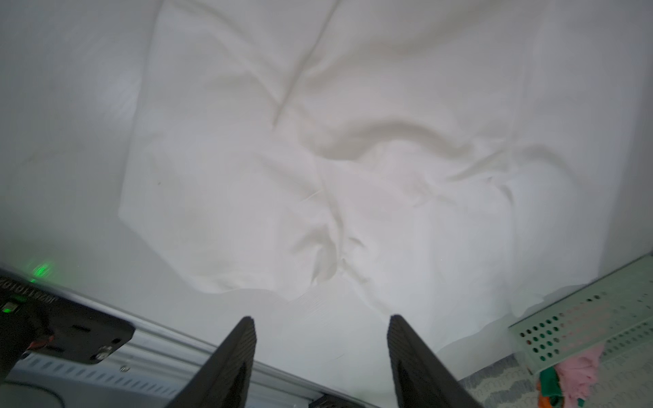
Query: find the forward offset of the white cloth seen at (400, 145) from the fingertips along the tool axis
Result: 14.0 centimeters
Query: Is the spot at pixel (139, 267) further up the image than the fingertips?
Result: yes
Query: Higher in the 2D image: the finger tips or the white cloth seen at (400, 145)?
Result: the white cloth seen at (400, 145)
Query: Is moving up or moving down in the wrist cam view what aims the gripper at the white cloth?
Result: up
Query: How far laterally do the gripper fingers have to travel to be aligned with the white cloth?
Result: right by 6.9 centimeters
